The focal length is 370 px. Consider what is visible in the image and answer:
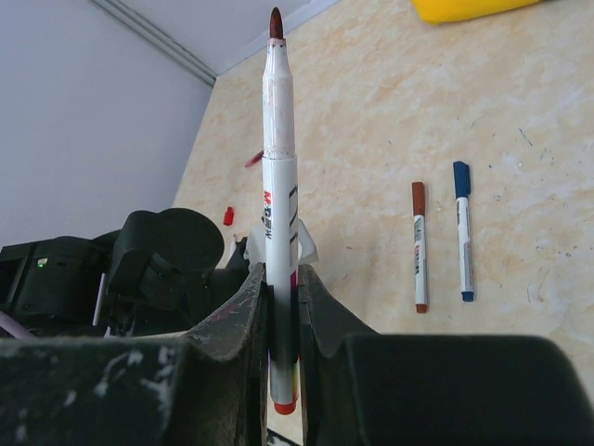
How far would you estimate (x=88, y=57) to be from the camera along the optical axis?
80.4cm

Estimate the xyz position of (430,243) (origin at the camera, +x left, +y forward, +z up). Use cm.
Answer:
(-13.4, 36.5, -1.8)

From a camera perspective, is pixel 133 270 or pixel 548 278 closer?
pixel 133 270

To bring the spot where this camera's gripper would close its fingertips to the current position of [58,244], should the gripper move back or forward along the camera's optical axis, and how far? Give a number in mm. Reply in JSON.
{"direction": "forward", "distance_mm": 124}

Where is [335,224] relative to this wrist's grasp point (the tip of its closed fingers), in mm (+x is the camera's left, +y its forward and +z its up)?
(-53, 318, 22)

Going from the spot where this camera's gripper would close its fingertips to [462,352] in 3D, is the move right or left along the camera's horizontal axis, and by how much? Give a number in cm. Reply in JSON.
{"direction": "right", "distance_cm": 1.9}

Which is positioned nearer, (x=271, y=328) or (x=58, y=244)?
(x=271, y=328)

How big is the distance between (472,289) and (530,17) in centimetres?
29.6

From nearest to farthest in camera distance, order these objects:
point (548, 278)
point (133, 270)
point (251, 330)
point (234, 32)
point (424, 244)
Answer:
point (251, 330) < point (133, 270) < point (548, 278) < point (424, 244) < point (234, 32)

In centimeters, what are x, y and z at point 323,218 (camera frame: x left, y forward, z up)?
(-3.5, 48.6, 0.9)

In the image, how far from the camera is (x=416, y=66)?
467 millimetres

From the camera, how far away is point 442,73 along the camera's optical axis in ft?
1.421

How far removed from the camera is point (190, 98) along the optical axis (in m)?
0.975

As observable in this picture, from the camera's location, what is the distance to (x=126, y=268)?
25.4 centimetres

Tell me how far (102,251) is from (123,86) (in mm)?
711

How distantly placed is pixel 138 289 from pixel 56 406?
10.30 inches

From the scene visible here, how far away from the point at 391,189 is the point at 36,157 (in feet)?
2.332

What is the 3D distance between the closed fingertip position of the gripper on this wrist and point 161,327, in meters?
0.197

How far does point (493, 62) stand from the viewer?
1.276ft

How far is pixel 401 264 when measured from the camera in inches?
14.95

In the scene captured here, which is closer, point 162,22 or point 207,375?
point 207,375

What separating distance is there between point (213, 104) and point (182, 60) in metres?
0.162

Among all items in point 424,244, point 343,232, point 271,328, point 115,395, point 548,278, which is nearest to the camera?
point 115,395

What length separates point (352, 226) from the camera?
0.446m

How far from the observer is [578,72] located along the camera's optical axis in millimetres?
324

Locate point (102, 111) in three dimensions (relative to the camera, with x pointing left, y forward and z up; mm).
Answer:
(442, 819, 261)

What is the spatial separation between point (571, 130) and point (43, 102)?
88.9 centimetres
